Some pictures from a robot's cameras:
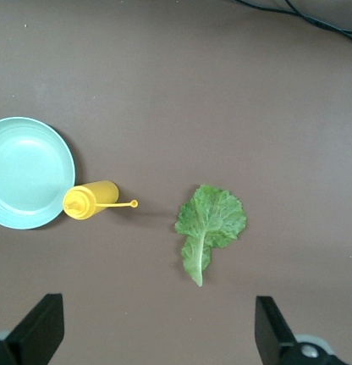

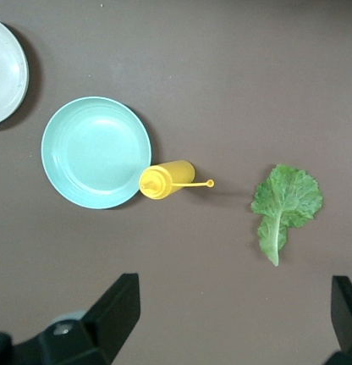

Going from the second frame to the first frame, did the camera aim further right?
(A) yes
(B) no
A
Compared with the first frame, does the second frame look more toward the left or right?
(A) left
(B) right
A
